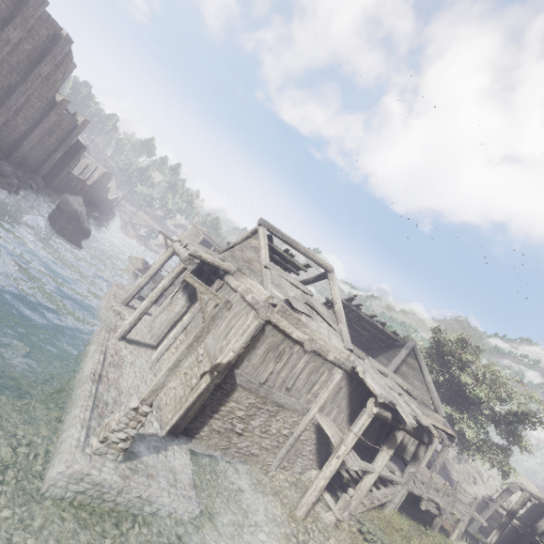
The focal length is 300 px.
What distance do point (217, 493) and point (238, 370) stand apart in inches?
155

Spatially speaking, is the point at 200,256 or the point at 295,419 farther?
the point at 200,256

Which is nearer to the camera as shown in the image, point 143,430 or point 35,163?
point 143,430

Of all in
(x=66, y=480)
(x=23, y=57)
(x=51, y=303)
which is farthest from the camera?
(x=23, y=57)

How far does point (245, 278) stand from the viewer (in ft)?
43.9

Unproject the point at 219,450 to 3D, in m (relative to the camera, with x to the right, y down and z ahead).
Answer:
(-2.02, 6.86, 11.27)

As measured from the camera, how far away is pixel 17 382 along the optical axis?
8889mm

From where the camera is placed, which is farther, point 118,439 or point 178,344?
point 178,344

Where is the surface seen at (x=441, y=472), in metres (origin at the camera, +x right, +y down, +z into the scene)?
(18.17, 21.57, 31.78)

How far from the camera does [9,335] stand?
419 inches

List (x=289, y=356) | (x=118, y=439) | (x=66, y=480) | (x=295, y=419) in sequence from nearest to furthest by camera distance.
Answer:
1. (x=66, y=480)
2. (x=118, y=439)
3. (x=289, y=356)
4. (x=295, y=419)

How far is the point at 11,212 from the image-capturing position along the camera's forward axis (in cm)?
2320

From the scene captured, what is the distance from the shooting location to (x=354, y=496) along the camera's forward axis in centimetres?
1175

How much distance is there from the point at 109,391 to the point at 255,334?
206 inches

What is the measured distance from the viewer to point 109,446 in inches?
295

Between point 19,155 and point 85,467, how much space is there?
36.5 meters

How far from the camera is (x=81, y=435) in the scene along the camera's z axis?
7.47 m

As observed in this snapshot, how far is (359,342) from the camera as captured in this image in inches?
915

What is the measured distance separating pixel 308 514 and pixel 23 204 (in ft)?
109

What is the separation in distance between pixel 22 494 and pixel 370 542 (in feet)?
37.8

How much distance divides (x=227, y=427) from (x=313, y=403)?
3.81 meters

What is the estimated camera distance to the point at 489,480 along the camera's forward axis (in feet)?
128

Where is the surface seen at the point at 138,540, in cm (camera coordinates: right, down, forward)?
(-311, 627, 675)
